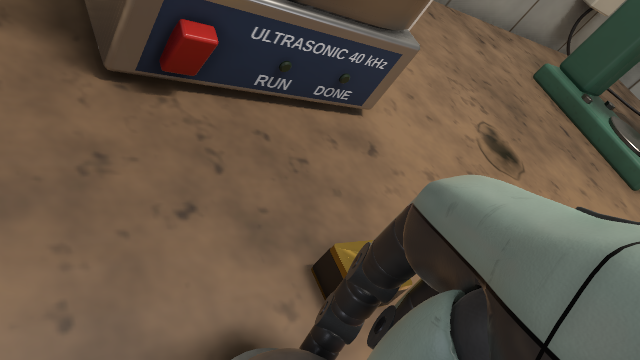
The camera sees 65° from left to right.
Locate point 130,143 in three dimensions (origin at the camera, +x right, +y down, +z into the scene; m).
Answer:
(-0.092, -0.018, 0.246)

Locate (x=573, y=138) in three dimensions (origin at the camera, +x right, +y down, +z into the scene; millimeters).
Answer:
(333, -55, 666)

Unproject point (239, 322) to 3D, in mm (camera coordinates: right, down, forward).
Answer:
(-34, 60, 214)

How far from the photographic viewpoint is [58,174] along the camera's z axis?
214 mm

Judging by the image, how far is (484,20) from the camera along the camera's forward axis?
837 mm

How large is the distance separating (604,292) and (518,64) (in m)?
0.772

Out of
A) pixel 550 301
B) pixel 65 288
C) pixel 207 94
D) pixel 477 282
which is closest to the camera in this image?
pixel 550 301

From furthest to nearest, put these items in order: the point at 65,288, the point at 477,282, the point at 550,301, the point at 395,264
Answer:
1. the point at 65,288
2. the point at 395,264
3. the point at 477,282
4. the point at 550,301

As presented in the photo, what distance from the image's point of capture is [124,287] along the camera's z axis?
19.7 cm

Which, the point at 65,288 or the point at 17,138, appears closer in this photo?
the point at 65,288

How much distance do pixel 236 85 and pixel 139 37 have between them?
6.8 cm

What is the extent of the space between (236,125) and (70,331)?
0.155 m

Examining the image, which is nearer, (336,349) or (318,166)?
(336,349)

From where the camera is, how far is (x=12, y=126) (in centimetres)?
21.7

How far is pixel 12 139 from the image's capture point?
0.697 feet

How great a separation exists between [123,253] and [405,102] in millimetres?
308

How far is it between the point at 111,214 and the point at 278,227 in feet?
0.274

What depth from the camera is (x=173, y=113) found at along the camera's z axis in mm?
277

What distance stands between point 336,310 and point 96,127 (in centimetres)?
14.6

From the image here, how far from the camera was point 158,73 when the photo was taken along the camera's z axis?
0.898 ft

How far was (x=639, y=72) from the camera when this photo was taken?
1.209m

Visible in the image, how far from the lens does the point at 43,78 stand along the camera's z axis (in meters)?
0.243

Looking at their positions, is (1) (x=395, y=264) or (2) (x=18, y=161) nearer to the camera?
(1) (x=395, y=264)
